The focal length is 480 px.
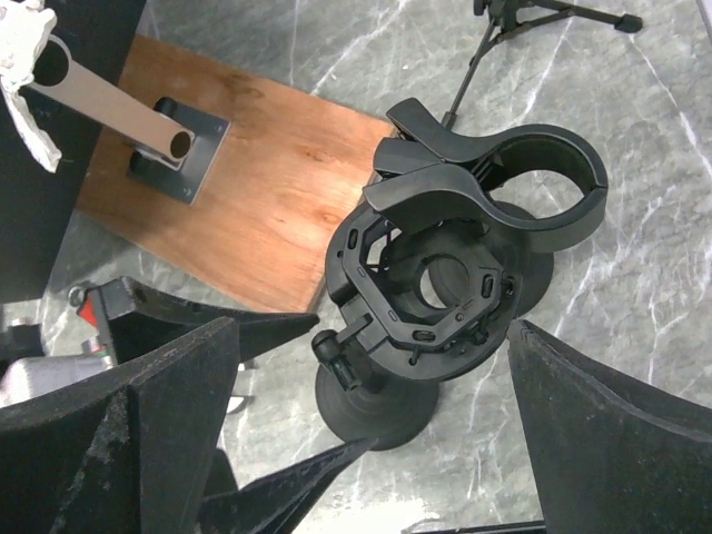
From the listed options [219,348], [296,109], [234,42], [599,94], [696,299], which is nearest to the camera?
[219,348]

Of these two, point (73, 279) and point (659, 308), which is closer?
point (659, 308)

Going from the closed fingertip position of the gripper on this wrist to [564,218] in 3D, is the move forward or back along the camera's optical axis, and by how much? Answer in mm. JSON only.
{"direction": "forward", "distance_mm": 35}

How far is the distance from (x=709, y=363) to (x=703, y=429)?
386 millimetres

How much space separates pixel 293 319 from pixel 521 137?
16.5cm

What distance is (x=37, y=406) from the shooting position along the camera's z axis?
8.5 cm

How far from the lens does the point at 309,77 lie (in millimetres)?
516

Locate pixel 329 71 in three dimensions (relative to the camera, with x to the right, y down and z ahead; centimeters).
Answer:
(-2.7, -20.6, 51.0)

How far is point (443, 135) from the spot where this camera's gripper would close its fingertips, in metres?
0.100

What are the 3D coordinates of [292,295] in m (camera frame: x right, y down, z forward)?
(-0.061, 0.027, 0.472)

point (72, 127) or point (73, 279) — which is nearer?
point (72, 127)

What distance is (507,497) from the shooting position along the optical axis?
396 millimetres

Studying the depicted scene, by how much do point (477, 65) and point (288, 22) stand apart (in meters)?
0.220

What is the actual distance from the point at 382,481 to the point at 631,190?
33.6cm

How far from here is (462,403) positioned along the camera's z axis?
0.418 meters

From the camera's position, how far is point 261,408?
1.571 ft

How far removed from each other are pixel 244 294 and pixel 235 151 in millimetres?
152

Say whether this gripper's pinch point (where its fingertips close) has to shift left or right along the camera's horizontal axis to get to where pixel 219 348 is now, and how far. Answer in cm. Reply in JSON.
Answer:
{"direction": "left", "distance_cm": 4.2}

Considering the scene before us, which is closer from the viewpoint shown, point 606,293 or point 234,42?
point 606,293

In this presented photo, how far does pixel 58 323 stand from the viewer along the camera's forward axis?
576mm

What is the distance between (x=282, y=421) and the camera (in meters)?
0.471

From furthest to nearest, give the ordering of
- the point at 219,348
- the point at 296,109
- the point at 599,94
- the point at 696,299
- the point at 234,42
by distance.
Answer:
the point at 234,42 → the point at 296,109 → the point at 599,94 → the point at 696,299 → the point at 219,348

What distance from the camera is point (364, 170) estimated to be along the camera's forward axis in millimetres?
465

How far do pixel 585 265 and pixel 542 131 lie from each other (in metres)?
0.245

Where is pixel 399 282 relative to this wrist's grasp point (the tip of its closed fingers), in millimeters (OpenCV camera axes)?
(19, -10, 105)

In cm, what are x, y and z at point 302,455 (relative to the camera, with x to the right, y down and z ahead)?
(-5.0, 17.7, 45.9)

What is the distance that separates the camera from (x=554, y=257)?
0.411 metres
